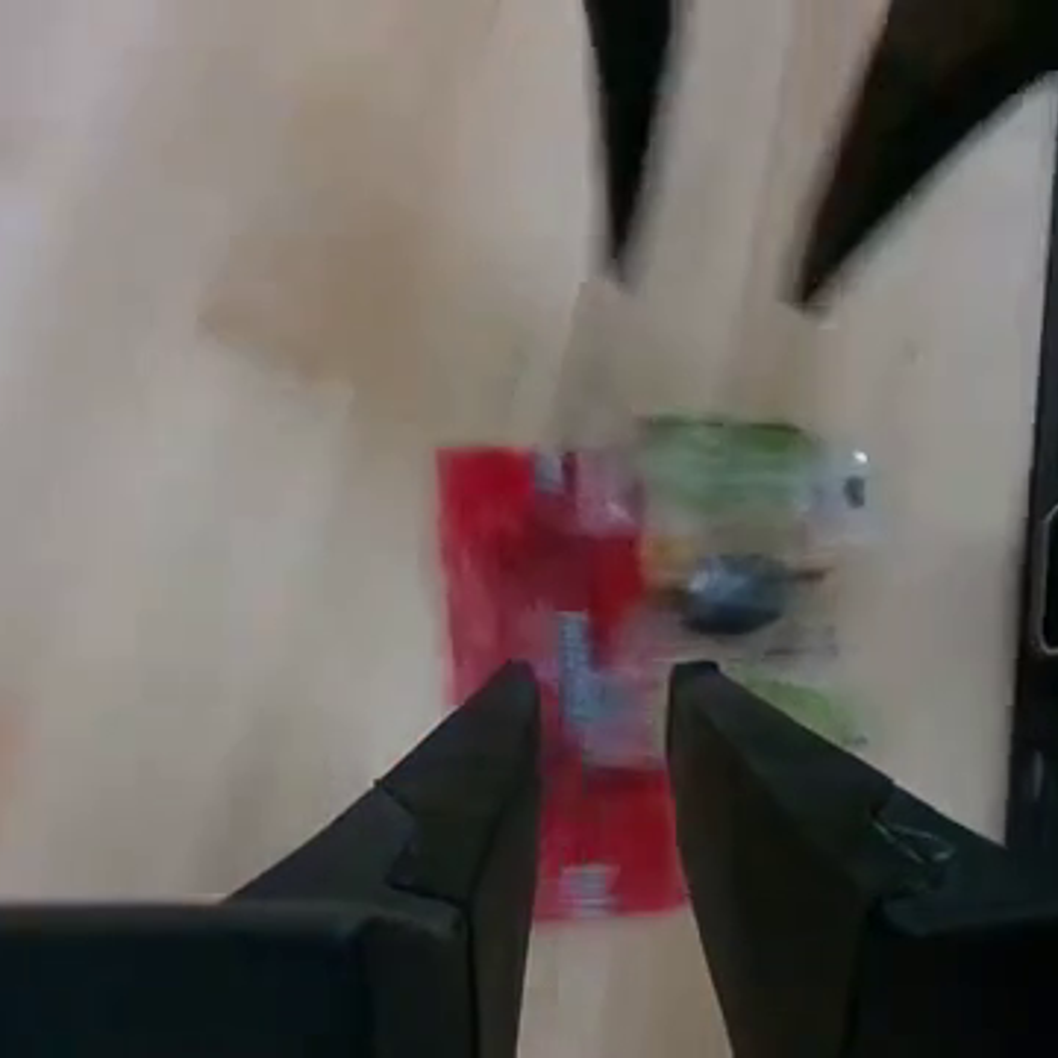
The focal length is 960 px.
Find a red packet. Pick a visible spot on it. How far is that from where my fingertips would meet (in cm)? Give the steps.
Where the fingertips would meet: pixel (608, 705), depth ≈ 11.0 cm
Red packet: pixel (542, 545), depth ≈ 23.4 cm
Forward = object depth − fingertip depth = 23.4 − 11.0 = 12.4 cm
Right of the fingertips ≈ -0.5 cm
Down from the fingertips ≈ -1.8 cm
Distance = √(forward² + right² + down²) = √(12.4² + (-0.5)² + (-1.8)²) = 12.5 cm
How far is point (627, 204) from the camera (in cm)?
18.4
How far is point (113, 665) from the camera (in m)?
0.208
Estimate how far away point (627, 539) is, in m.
0.239
